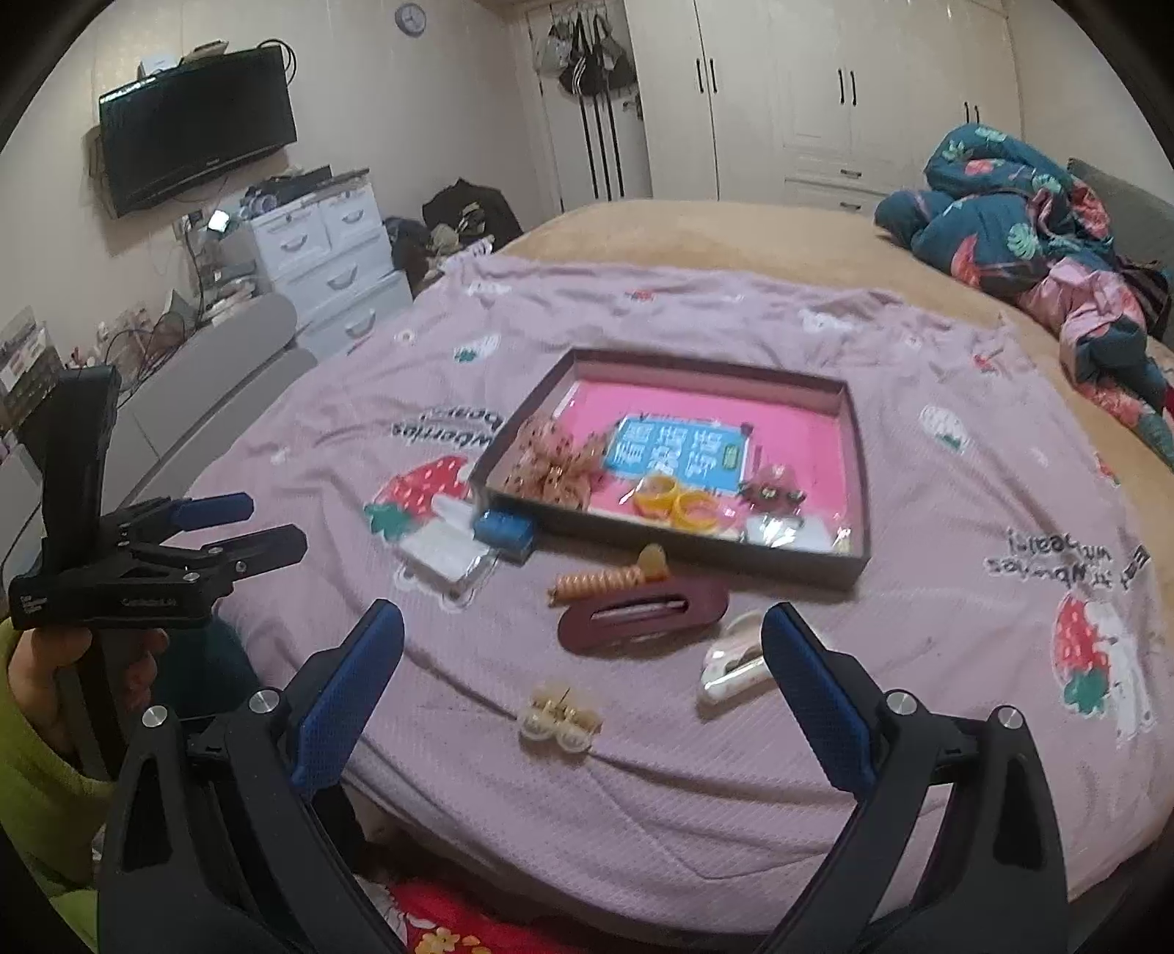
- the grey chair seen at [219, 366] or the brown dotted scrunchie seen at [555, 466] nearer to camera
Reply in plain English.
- In the depth comparison of the grey chair seen at [219, 366] and the brown dotted scrunchie seen at [555, 466], the closer one is the brown dotted scrunchie.
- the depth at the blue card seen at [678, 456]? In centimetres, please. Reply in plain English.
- The camera sees the blue card seen at [678, 456] at a depth of 39.0 centimetres.
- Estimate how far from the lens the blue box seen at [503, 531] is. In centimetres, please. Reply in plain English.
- Relative to the camera, the blue box seen at [503, 531] sits at a depth of 32.4 centimetres.
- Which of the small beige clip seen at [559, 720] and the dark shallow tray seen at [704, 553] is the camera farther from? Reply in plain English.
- Between the small beige clip seen at [559, 720] and the dark shallow tray seen at [704, 553], the more distant from the lens is the dark shallow tray.
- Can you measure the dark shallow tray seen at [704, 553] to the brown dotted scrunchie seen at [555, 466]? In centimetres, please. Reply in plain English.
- The 3D distance between the dark shallow tray seen at [704, 553] and the brown dotted scrunchie seen at [555, 466] comes to 14.4 centimetres.
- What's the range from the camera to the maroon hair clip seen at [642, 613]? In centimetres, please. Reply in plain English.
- The depth of the maroon hair clip seen at [642, 613] is 26.9 centimetres.
